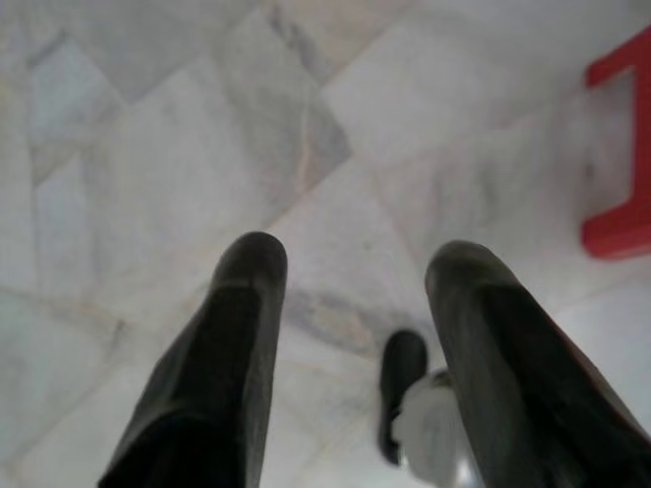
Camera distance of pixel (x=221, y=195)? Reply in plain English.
Pixel (x=221, y=195) is at a depth of 27.2 inches.

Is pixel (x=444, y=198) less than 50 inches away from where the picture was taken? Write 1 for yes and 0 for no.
1

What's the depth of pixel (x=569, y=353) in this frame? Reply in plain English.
The camera sees pixel (x=569, y=353) at a depth of 2.5 inches.

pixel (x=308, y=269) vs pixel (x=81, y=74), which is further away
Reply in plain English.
Comparing pixel (x=81, y=74) and pixel (x=308, y=269), the more distant object is pixel (x=81, y=74).

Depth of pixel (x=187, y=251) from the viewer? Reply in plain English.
The camera sees pixel (x=187, y=251) at a depth of 26.8 inches.

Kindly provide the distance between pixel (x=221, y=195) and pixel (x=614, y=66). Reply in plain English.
The real-world distance between pixel (x=221, y=195) and pixel (x=614, y=66) is approximately 27.7 inches.

